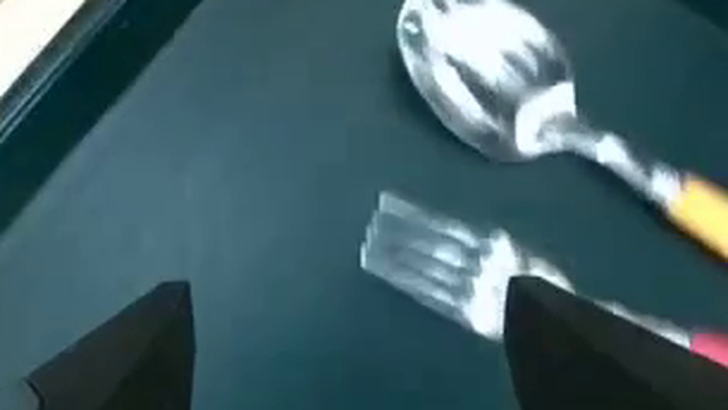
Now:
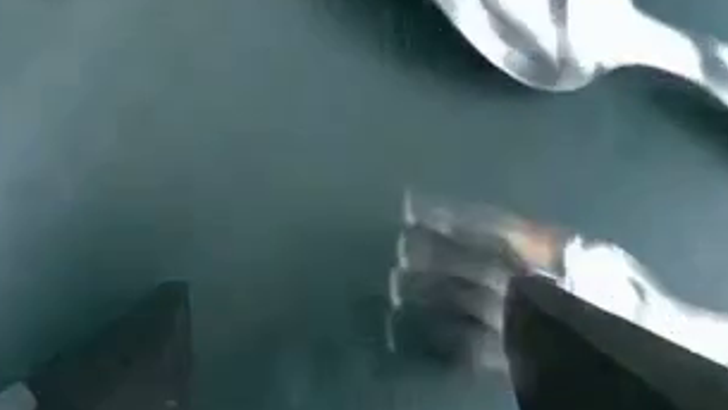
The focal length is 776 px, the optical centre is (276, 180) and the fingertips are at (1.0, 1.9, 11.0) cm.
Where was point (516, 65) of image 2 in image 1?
[480, 145]
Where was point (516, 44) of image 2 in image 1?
[480, 132]
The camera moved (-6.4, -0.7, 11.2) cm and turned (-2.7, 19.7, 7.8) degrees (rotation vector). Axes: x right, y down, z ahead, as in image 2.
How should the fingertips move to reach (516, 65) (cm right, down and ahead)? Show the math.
Match in image 1: (480, 145)
Lens distortion: small
Without the rotation = (480, 145) rotated by (2.7, -19.7, -7.8) degrees = (201, 101)
Shift in x = 201 − 516 = -315 px
Pixels from centre = 201 − 276 = -75 px
Depth = (focal length × move right − pixels from centre × move ahead) ÷ shift = (776 × (-6.4) − (-75) × 11.2) ÷ (-315) = (-4966.4 − (-840)) ÷ (-315) = -4126.4 ÷ (-315) = 13.1 cm
Right of the camera = (x − centre x) × depth ÷ focal length = (516 − 276) × 13.1 ÷ 776 = 4.1 cm
Down from the camera = (y − centre y) × depth ÷ focal length = (65 − 180) × 13.1 ÷ 776 = -1.9 cm
Offset = (right, down, depth) − fingertips = (4.1, -1.9, 13.1) − (1.0, 1.9, 11.0) = (3.1, -3.8, 2.1) cm
Is that point where the fingertips would close? no
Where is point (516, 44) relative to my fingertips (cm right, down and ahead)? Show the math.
Match in image 1: (480, 132)
Lens distortion: small
Without the rotation = (480, 132) rotated by (2.7, -19.7, -7.8) degrees = (199, 88)
Shift in x = 199 − 516 = -317 px
Pixels from centre = 199 − 276 = -77 px
Depth = (focal length × move right − pixels from centre × move ahead) ÷ shift = (776 × (-6.4) − (-77) × 11.2) ÷ (-317) = (-4966.4 − (-862.4)) ÷ (-317) = -4104 ÷ (-317) = 12.9 cm
Right of the camera = (x − centre x) × depth ÷ focal length = (516 − 276) × 12.9 ÷ 776 = 4.0 cm
Down from the camera = (y − centre y) × depth ÷ focal length = (44 − 180) × 12.9 ÷ 776 = -2.3 cm
Offset = (right, down, depth) − fingertips = (4.0, -2.3, 12.9) − (1.0, 1.9, 11.0) = (3.0, -4.2, 1.9) cm
Is that point where the fingertips would close? no
